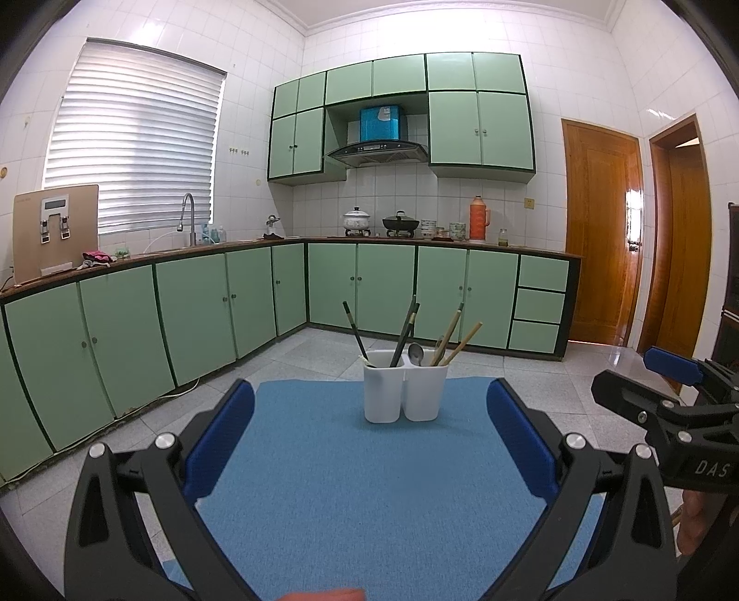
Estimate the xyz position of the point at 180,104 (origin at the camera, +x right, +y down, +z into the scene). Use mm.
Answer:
(-1430, -1490, 1367)

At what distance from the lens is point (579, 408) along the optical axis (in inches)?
47.03

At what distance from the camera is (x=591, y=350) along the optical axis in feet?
6.309

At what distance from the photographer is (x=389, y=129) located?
2074 millimetres

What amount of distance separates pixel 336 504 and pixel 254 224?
100.17 inches

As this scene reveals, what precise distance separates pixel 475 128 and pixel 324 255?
5.161 ft

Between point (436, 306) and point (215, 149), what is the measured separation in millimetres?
2180

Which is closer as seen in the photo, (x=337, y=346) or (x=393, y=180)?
(x=337, y=346)

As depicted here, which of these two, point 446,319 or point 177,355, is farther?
point 446,319

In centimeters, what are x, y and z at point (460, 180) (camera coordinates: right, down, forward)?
(78.9, -108.1, 224.4)

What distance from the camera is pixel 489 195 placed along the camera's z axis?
218.5 cm

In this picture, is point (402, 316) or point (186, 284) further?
point (402, 316)

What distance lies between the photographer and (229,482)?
32.5cm

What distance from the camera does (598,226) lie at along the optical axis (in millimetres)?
1838

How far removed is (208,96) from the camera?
157.0cm

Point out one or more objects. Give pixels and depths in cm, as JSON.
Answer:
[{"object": "white two-compartment holder", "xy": [405, 393], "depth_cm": 49.7}, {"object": "blue mat", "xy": [351, 463], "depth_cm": 39.9}, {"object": "bench", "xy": [369, 493], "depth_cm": 33.9}, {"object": "spoon", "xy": [416, 354], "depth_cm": 52.5}]

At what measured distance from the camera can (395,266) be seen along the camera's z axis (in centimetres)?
208.5

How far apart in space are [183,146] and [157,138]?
0.247 m
